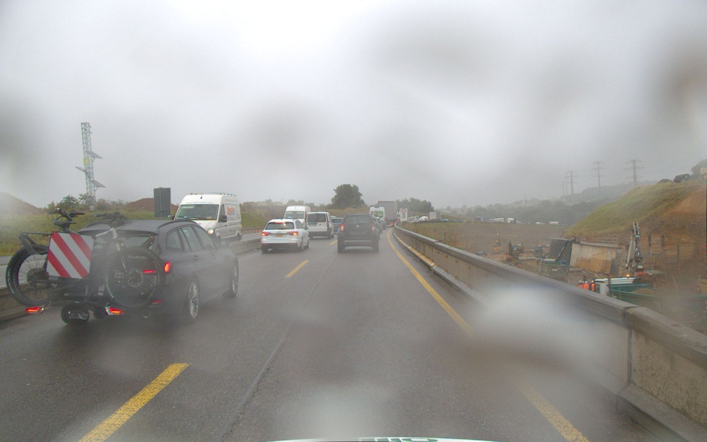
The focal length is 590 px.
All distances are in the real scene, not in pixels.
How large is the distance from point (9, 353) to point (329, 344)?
347cm

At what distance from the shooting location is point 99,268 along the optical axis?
669 cm

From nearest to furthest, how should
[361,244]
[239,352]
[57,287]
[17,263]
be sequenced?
1. [17,263]
2. [57,287]
3. [239,352]
4. [361,244]

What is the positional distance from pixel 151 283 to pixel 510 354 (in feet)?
13.9

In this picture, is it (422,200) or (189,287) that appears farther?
(422,200)

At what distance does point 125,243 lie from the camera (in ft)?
22.7

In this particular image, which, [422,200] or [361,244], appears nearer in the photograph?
[361,244]

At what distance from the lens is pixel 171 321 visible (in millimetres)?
7200

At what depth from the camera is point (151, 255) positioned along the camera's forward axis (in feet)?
23.2

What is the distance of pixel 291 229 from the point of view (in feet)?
82.9

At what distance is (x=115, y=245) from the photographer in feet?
22.4

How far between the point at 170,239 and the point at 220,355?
1.42m

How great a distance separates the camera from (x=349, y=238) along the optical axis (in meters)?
25.1

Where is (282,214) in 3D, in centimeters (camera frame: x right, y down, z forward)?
(-325, -10, 2516)

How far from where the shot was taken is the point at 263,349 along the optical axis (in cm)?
692

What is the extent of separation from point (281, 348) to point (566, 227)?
11.9ft

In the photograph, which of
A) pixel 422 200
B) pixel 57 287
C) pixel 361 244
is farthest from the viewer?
pixel 422 200

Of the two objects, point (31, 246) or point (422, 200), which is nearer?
point (31, 246)

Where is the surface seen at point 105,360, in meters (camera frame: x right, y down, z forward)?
(-2.87, 1.53, 6.70)

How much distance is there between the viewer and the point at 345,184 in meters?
25.0

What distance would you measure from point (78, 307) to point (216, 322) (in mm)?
2436

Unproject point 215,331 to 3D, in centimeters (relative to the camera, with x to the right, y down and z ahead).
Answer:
(-183, 139, 758)

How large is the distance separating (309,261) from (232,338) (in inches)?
518
